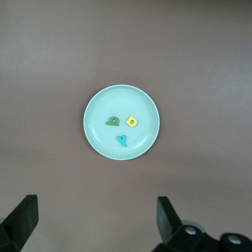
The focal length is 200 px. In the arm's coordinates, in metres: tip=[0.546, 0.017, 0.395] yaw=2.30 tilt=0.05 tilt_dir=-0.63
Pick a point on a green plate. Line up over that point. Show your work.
Green plate: pixel (122, 99)
Going straight down, the gripper lands at: (113, 130)
Error right in the image ~ 0.024 m
Error up in the image ~ 0.084 m
Image right, in the arm's axes = (cos(yaw), sin(yaw)) = (cos(2.30), sin(2.30)) = (-0.666, 0.746)
Image up, in the arm's axes = (-sin(yaw), cos(yaw)) = (-0.746, -0.666)
Move = error right * image right + error up * image up = 0.024 * (-0.666, 0.746) + 0.084 * (-0.746, -0.666) = (-0.079, -0.038) m
Target = tip + move = (0.546, 0.017) + (-0.079, -0.038) = (0.467, -0.021) m
Distance to move = sqrt((-0.079)**2 + (-0.038)**2) = 0.088 m
Lined up before the move (within 0.02 m)? 0.088 >= 0.02, so no
